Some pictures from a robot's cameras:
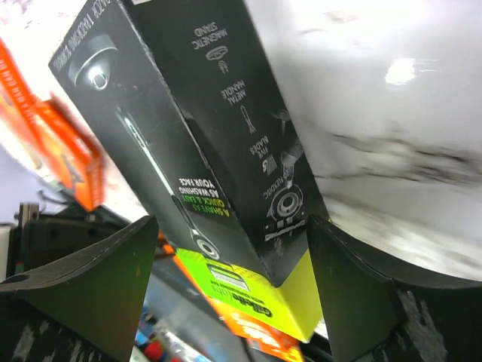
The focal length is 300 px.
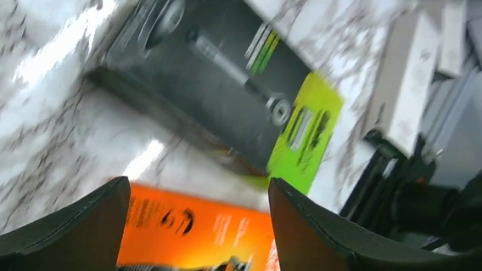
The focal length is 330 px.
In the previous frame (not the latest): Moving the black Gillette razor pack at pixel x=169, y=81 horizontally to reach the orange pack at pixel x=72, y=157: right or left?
left
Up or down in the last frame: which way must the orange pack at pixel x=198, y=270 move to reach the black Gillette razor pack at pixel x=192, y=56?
up
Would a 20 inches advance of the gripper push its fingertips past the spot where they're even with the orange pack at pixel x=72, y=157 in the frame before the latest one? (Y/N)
Y
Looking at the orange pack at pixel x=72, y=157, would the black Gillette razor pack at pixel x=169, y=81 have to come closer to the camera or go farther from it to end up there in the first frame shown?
farther
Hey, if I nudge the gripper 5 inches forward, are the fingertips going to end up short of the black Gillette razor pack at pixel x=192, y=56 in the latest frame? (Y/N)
N
